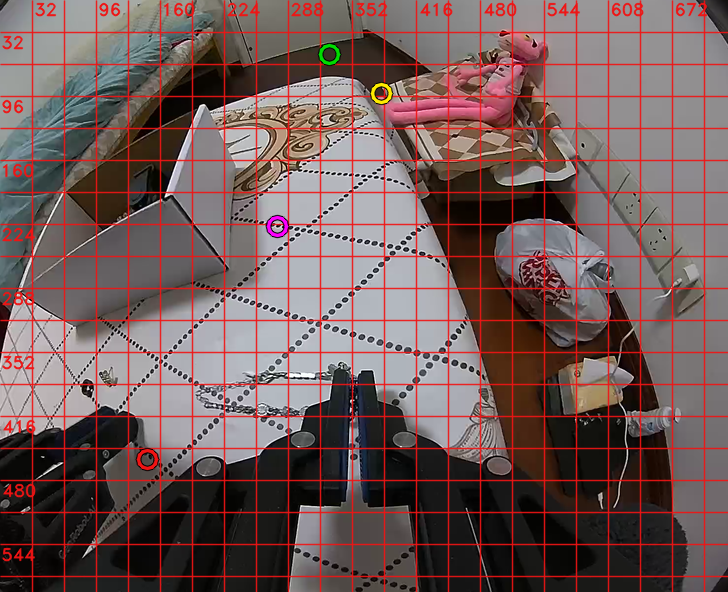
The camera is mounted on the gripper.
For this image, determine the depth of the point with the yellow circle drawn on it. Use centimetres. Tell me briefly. Looks like 115.4 cm.
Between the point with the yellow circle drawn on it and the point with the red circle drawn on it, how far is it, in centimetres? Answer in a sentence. They're about 145.6 cm apart.
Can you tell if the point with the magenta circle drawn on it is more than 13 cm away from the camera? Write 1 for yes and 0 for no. 1
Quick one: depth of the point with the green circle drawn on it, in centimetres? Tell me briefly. 157.0 cm or so.
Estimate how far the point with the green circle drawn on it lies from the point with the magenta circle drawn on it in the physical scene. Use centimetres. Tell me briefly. approx 210.7 cm
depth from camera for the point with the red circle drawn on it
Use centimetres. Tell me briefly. Somewhere near 12.9 cm.
